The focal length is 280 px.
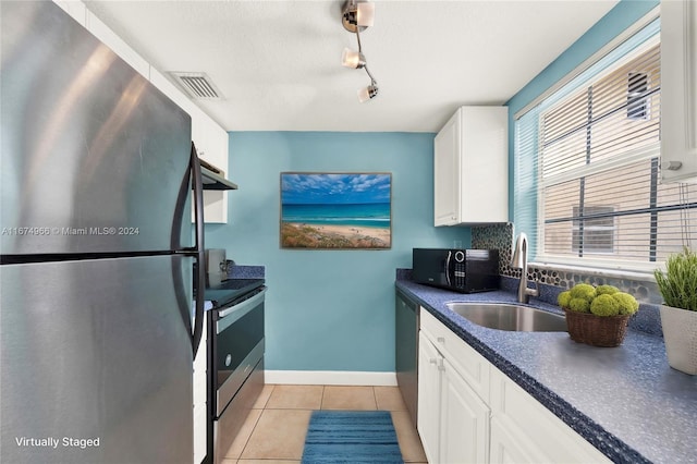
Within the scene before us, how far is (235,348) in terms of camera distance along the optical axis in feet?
6.00

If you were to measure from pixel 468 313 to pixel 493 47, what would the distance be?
147 centimetres

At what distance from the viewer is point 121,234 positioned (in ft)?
2.15

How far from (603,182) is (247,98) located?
220 centimetres

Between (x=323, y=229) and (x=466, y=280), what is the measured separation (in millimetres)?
1278

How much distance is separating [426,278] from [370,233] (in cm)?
64

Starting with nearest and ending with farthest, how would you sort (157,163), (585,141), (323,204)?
(157,163)
(585,141)
(323,204)

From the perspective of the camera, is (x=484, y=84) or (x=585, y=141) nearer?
(x=585, y=141)

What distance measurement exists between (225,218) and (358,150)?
1362 mm

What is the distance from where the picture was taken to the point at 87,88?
1.91 ft

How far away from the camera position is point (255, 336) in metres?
2.27

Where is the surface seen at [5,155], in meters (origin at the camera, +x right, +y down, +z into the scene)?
(-0.55, -0.12, 0.46)

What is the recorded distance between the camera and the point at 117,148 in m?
0.65

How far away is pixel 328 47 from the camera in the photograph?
1497 millimetres

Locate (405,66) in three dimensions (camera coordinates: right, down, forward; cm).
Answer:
(33, -96, 166)

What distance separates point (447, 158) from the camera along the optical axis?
2301mm

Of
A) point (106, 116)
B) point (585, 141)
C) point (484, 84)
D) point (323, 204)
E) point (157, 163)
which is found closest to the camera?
point (106, 116)

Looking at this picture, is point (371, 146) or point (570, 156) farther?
point (371, 146)

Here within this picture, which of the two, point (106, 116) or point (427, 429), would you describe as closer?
point (106, 116)

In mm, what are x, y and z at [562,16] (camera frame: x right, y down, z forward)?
(979, -984, 1297)

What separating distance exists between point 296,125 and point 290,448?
2.41 meters

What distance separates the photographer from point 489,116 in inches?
81.0

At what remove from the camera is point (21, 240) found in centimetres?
48
